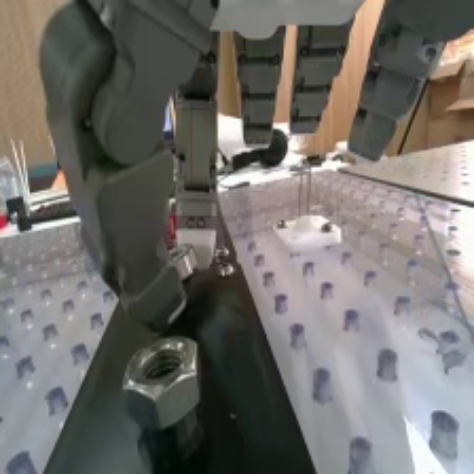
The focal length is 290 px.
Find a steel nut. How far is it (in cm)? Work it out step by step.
Pixel: (161, 381)
Opposite edges: (123, 383), (197, 383)
Span in pixels = 197 − 123 = 74 px
True span ≈ 1.8 cm
Depth = focal length × true span ÷ span in pixels = 290 × 1.8 ÷ 74 = 7.1 cm
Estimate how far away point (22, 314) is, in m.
0.177
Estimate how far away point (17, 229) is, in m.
0.771
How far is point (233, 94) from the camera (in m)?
2.550
